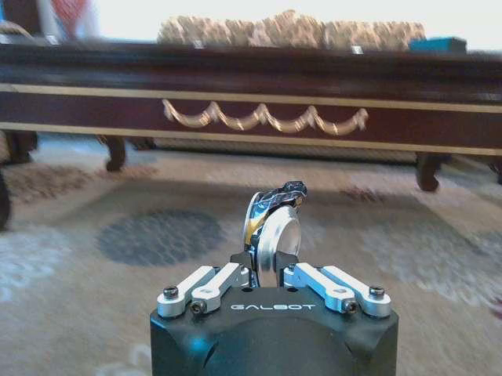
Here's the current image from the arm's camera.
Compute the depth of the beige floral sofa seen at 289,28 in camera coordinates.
Estimated at 90.7 inches.

